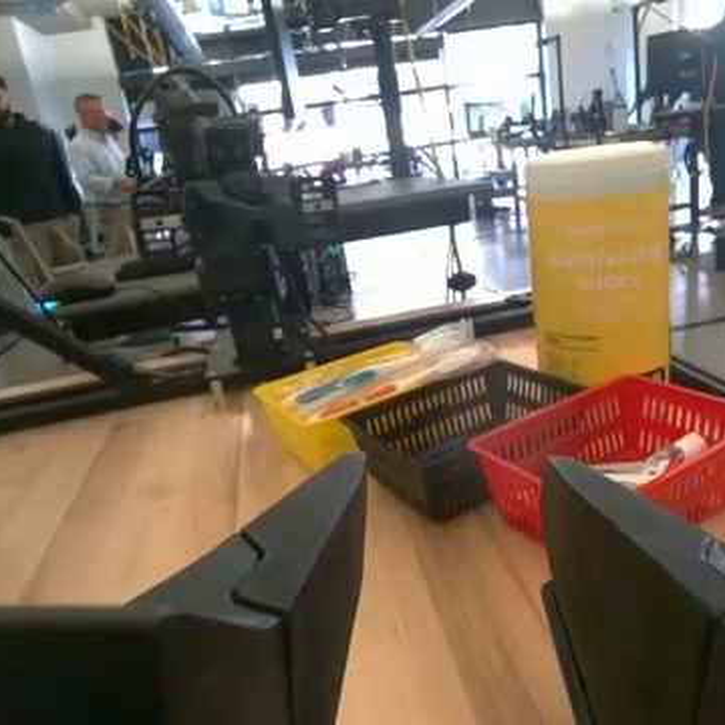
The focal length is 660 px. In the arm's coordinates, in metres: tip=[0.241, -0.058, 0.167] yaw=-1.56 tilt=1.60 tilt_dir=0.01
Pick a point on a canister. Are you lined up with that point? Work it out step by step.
Canister: at (597, 252)
Where the gripper would land if lowered straight down: below the image
Error right in the image ≈ 0.124 m
Error up in the image ≈ 0.382 m
Image right, in the arm's axes = (cos(yaw), sin(yaw)) = (cos(-1.56), sin(-1.56)) = (0.011, -1.000)
Image up, in the arm's axes = (-sin(yaw), cos(yaw)) = (1.000, 0.011)
Move = error right × image right + error up × image up = 0.124 × (0.011, -1.000) + 0.382 × (1.000, 0.011) = (0.383, -0.120) m
New position = tip + move = (0.241, -0.058) + (0.383, -0.120) = (0.624, -0.178) m
Distance to move = √(0.383² + (-0.120)²) = 0.401 m
Lined up (within 0.02 m)? 0.401 ≥ 0.02, so no
